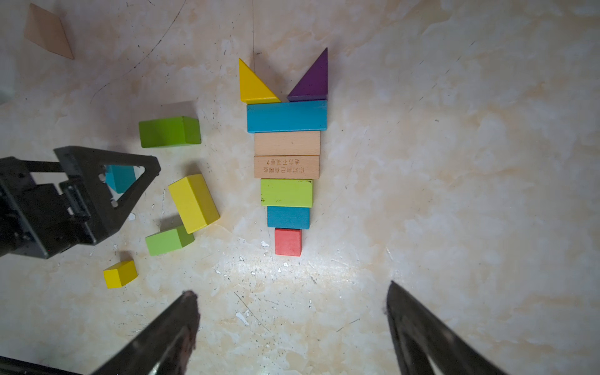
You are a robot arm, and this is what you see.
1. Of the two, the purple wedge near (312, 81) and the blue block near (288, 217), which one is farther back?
blue block
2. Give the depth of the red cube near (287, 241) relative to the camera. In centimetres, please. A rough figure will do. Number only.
24
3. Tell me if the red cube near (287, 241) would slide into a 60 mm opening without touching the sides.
yes
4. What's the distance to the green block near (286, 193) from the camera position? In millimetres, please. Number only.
239
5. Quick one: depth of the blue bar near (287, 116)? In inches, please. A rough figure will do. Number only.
9
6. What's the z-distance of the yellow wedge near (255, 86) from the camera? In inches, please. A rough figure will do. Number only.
9
